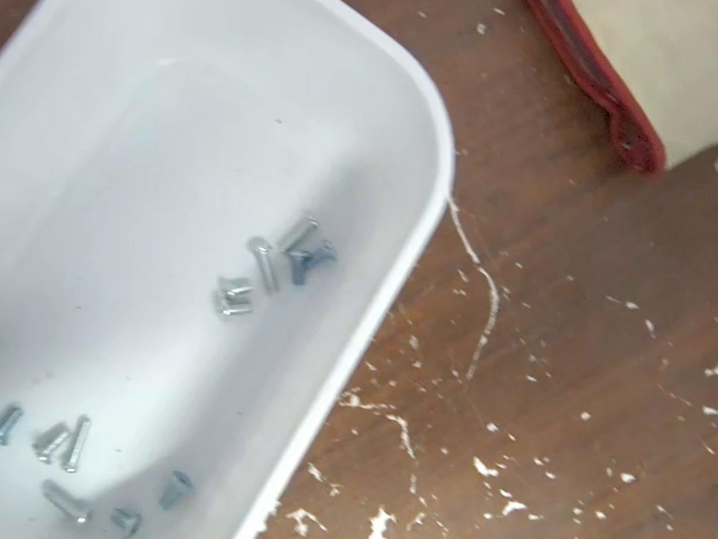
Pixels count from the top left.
Q1. From the camera's point of view, is the surface at (201, 495) or the surface at (343, 269) farther away?
A1. The surface at (343, 269)

Q2. In this picture, how far from the camera is the surface at (322, 462)? I need it in mm.
A2. Roughly 220 mm

Q3. Which one is farther, camera-wise: the surface at (291, 223) or the surface at (160, 528)?
A3. The surface at (291, 223)

